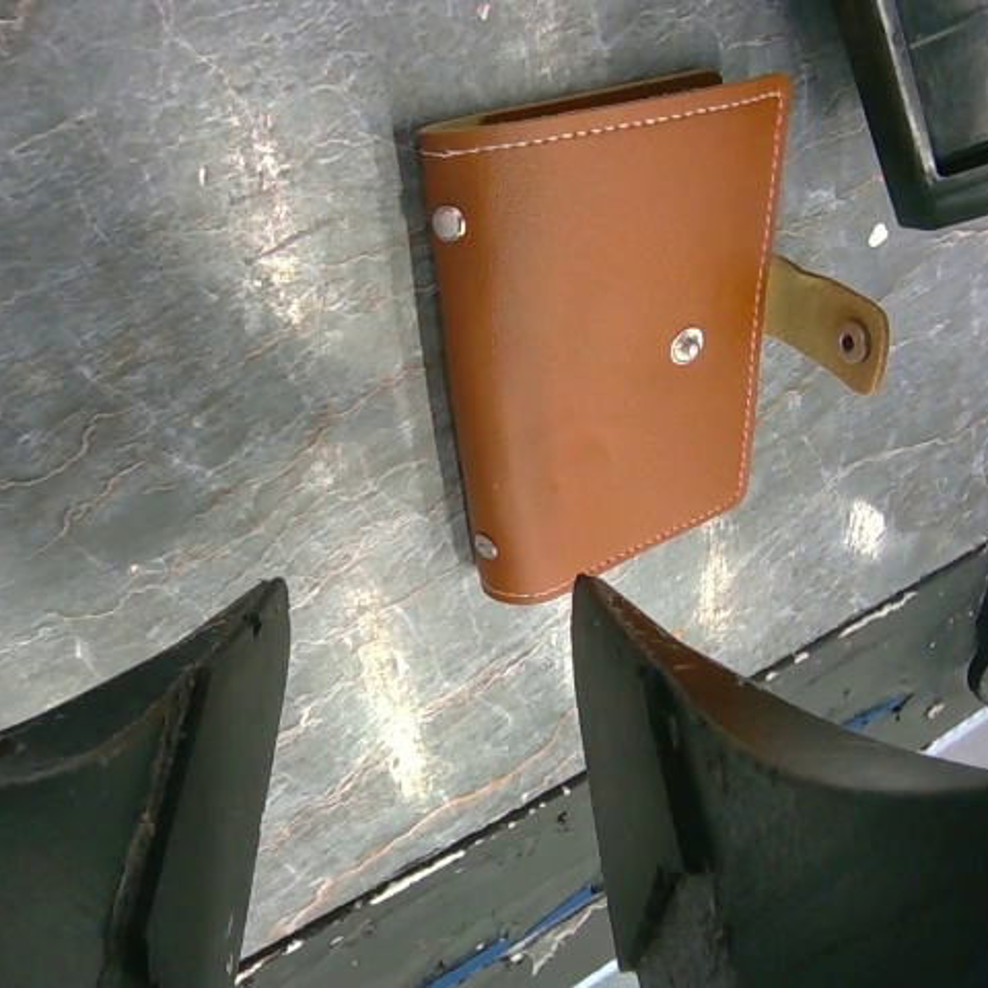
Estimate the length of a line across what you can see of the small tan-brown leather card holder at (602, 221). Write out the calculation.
Physical size ≈ 10.6 cm
Edge pixels: (610, 88), (698, 524)
Size in pixels = sqrt((698 - 610)^2 + (524 - 88)^2) = 445 px
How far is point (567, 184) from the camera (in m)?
0.147
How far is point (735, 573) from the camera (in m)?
0.258
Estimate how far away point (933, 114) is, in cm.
15.7
